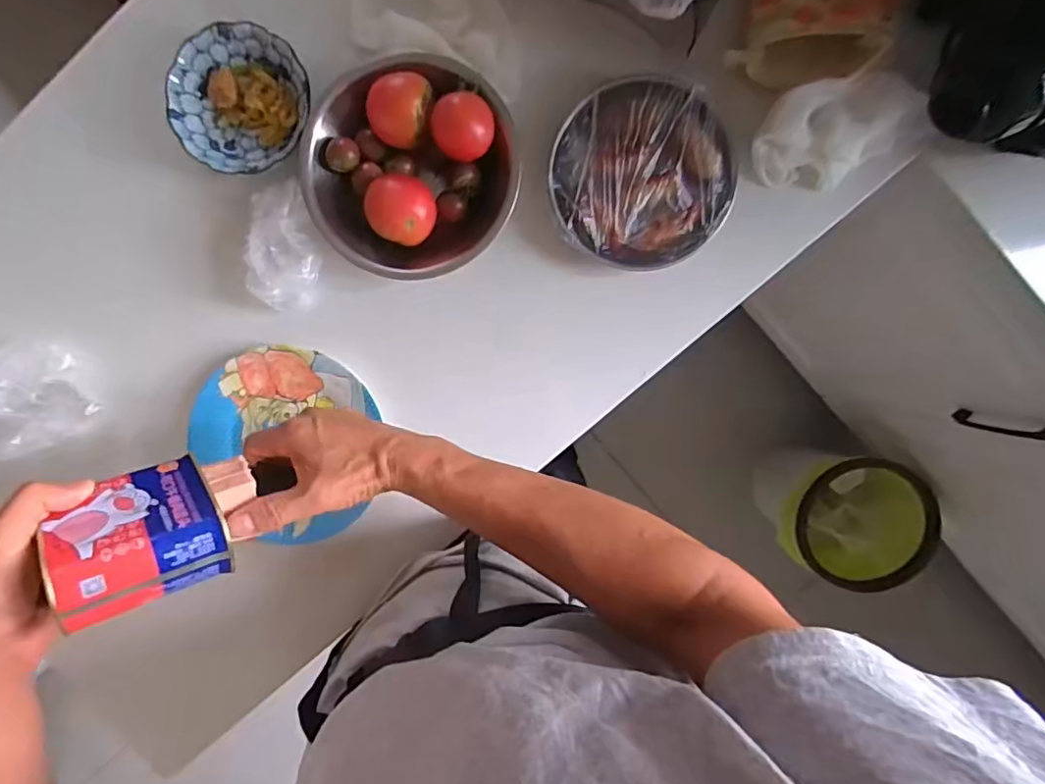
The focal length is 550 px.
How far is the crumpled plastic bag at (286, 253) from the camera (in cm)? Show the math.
Opposite edges: (279, 183), (286, 310)
True size ~ 11.8 cm
Size in pixels = sqrt((286 - 279)**2 + (310 - 183)**2) = 127 px
Distance from the camera = focal length * true size / size in pixels = 550 * 11.8 / 127 = 51.1 cm
